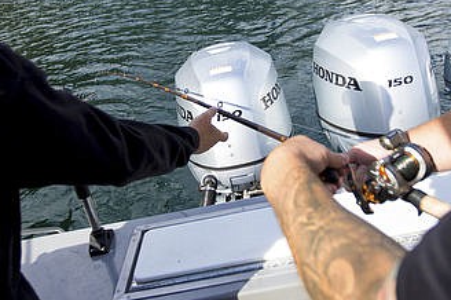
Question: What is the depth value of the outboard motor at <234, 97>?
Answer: 2.33 m

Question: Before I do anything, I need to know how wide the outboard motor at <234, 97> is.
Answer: 0.40 m

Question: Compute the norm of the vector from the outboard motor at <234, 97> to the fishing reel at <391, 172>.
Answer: 1.41 m

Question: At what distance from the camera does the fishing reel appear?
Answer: 0.94 m

